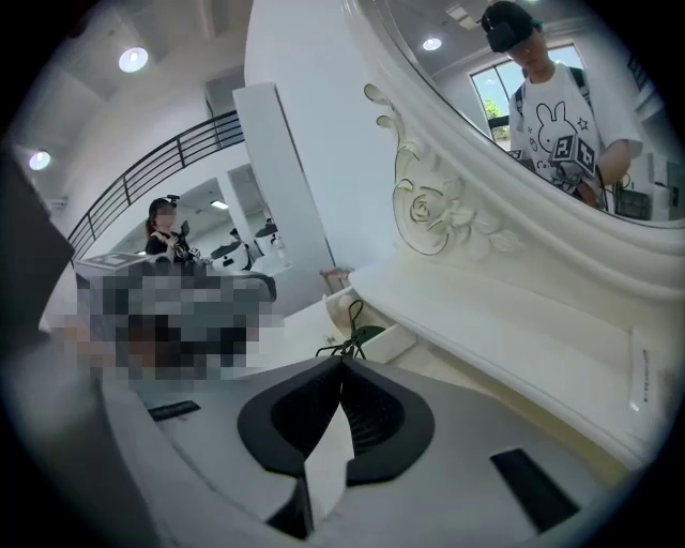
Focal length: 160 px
**Question:** Which is nearer to us in this shot, point x=212, y=201 or point x=302, y=352?
[a] point x=302, y=352
[b] point x=212, y=201
**Answer:** a

**Question:** Point x=413, y=380 nearer to the lens than point x=246, y=277?
[a] No
[b] Yes
**Answer:** b

**Question:** At what distance from the camera does point x=259, y=152 appear?
[a] 0.709 meters
[b] 2.394 meters
[c] 1.303 meters
**Answer:** a

**Question:** How far do you reckon point x=212, y=201 is from point x=246, y=277?
[a] 4.662 meters
[b] 2.919 meters
[c] 1.827 meters
[d] 7.447 meters
**Answer:** a

**Question:** depth of point x=470, y=304
[a] 0.023 meters
[b] 0.082 meters
[c] 0.156 meters
[d] 0.043 meters
**Answer:** c

